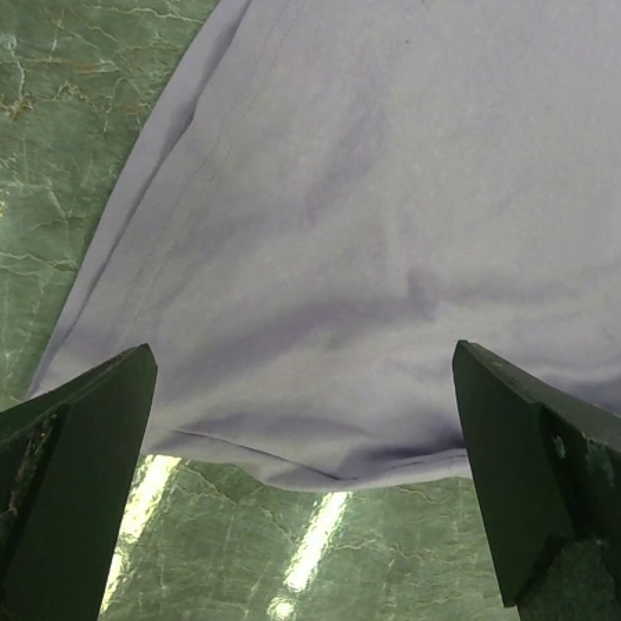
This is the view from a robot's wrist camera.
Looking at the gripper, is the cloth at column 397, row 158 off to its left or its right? That's right.
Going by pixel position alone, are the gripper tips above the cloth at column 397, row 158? No.
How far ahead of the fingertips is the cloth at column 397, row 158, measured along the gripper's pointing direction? The cloth at column 397, row 158: 0.14 m.
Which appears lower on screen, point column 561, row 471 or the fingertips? In the image, point column 561, row 471 appears lower than the fingertips.
